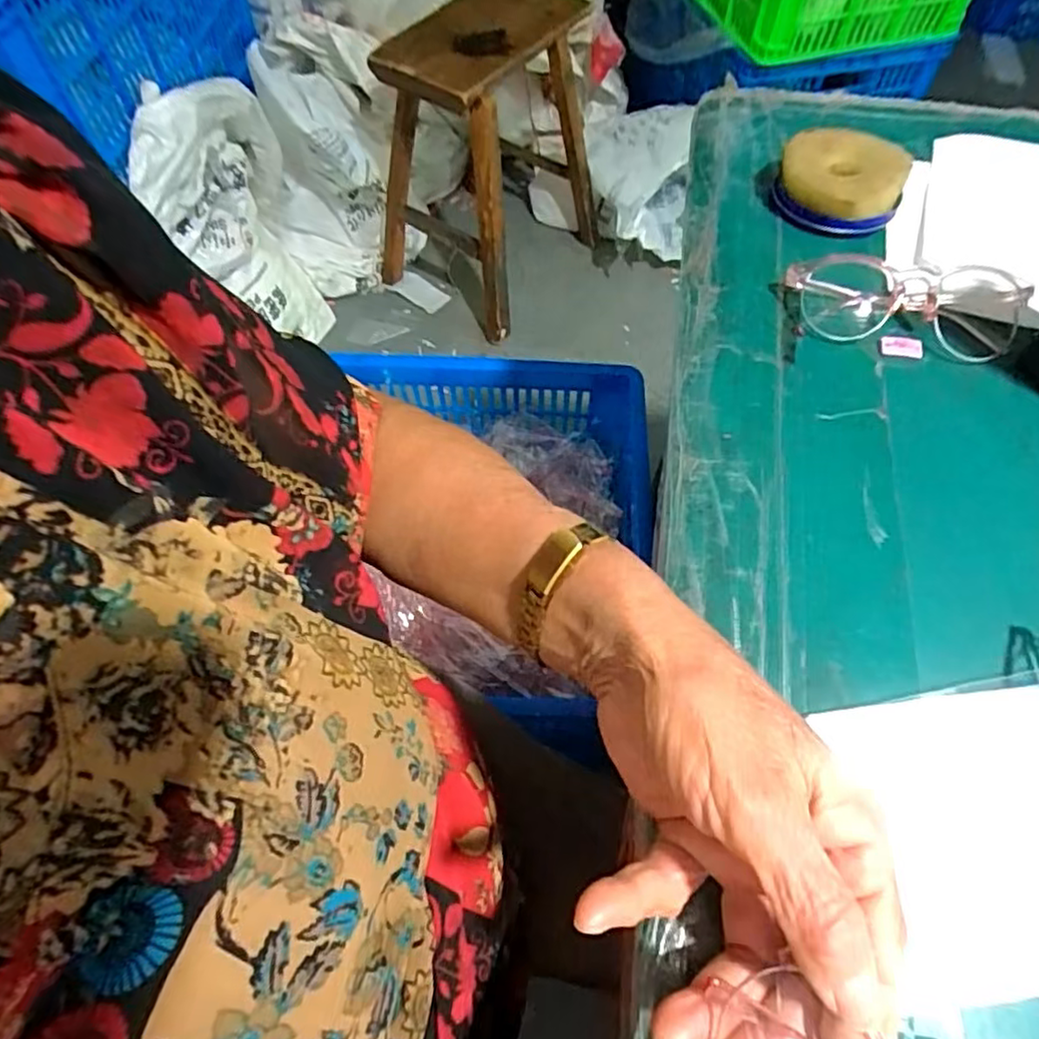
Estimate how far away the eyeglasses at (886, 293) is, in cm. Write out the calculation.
Edge pixels: (784, 298), (1021, 318)
True size ~ 12.9 cm
Apparent size = sqrt((1021 - 784)**2 + (318 - 298)**2) = 238 px
Focal length ~ 640 px
Depth = focal length * true size / apparent size = 640 * 12.9 / 238 = 34.7 cm
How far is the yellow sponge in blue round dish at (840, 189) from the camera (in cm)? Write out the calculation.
Edge pixels: (778, 164), (900, 201)
True size ~ 7.7 cm
Apparent size = sqrt((900 - 778)**2 + (201 - 164)**2) = 127 px
Depth = focal length * true size / apparent size = 640 * 7.7 / 127 = 38.8 cm
